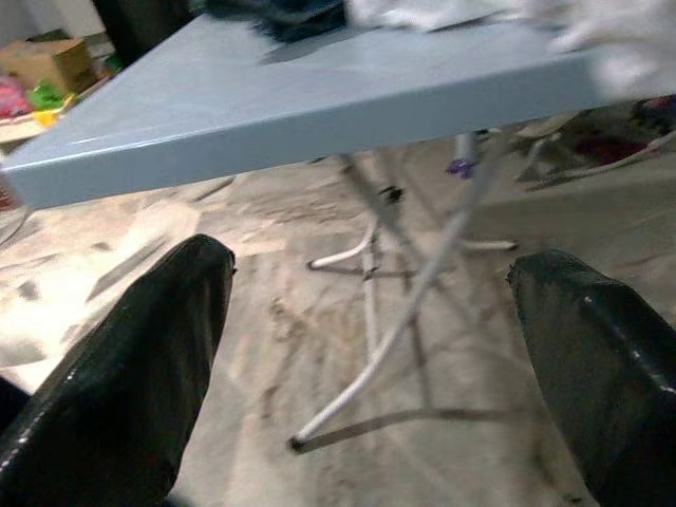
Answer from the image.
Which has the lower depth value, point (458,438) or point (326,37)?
point (326,37)
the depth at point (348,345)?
1009 mm
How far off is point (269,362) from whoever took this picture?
1020 mm
